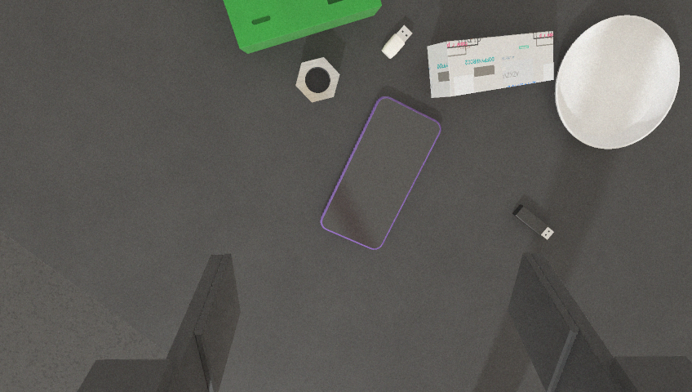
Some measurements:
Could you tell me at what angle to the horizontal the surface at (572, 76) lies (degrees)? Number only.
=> 0
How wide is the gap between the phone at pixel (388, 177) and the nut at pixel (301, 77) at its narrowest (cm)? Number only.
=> 4.3
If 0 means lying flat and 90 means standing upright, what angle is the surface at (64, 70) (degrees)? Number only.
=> 0
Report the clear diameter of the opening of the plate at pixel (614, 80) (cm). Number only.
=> 13.1
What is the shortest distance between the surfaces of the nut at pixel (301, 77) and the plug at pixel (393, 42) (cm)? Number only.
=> 5.0
